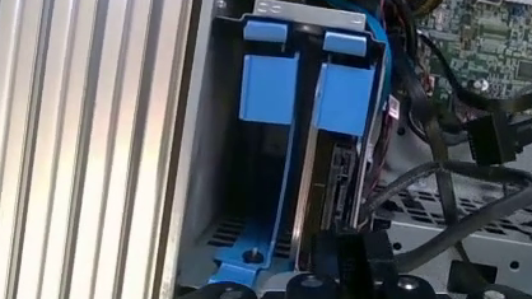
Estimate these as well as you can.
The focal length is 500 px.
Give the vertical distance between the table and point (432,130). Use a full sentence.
Point (432,130) is 5.2 inches above the table.
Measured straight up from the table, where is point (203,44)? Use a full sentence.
Measured up from the table, point (203,44) is at 6.7 inches.
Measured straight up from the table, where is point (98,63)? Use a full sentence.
Relative to the table, the height of point (98,63) is 0.0 inches.
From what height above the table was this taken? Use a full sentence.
The camera is 14.1 inches above the table.
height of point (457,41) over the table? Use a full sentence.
Measured up from the table, point (457,41) is at 1.1 inches.
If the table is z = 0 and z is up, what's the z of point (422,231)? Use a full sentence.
Point (422,231) is 4.1 inches above the table.
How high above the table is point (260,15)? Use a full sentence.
Measured up from the table, point (260,15) is at 6.2 inches.
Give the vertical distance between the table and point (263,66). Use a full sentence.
Point (263,66) is 6.3 inches above the table.
